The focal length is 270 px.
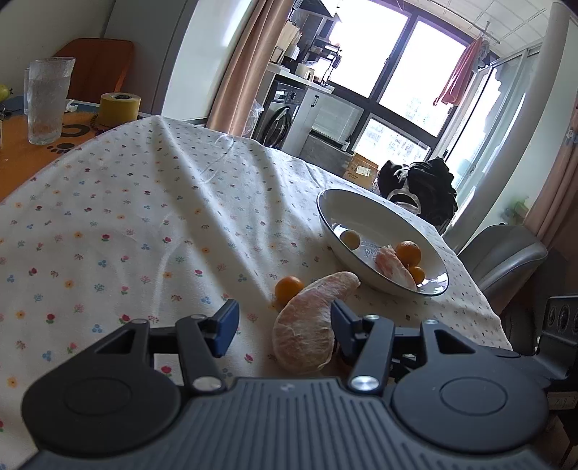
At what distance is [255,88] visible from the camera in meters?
1.174

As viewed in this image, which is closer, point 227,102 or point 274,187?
point 274,187

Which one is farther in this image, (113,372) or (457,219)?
(457,219)

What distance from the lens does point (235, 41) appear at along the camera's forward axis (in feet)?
3.010

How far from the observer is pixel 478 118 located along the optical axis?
1.568 m

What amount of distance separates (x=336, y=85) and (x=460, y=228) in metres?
2.091

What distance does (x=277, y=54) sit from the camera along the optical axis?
56.81 inches

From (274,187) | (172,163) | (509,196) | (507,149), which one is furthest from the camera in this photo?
(509,196)

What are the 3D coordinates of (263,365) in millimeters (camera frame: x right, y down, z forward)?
(-15, 84, 168)

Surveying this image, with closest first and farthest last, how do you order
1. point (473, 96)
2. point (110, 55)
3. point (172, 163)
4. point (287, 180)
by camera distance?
point (172, 163), point (287, 180), point (110, 55), point (473, 96)

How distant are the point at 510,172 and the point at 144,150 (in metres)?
1.481

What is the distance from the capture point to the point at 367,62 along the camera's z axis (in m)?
2.285

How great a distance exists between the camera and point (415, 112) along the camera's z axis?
7.545 feet

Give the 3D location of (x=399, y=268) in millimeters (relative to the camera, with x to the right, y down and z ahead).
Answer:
(134, 32, 296)

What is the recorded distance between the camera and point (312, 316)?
176 mm

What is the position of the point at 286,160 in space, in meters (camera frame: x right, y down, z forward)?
(0.001, -0.160, 0.520)

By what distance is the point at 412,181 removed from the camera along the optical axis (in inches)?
46.93

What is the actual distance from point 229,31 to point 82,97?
25.24 inches

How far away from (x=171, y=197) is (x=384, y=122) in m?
2.760

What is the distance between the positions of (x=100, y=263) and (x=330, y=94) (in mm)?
2898

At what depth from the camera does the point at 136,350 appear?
6.8 centimetres

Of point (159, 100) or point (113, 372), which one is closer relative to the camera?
point (113, 372)

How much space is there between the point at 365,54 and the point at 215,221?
2.939 m
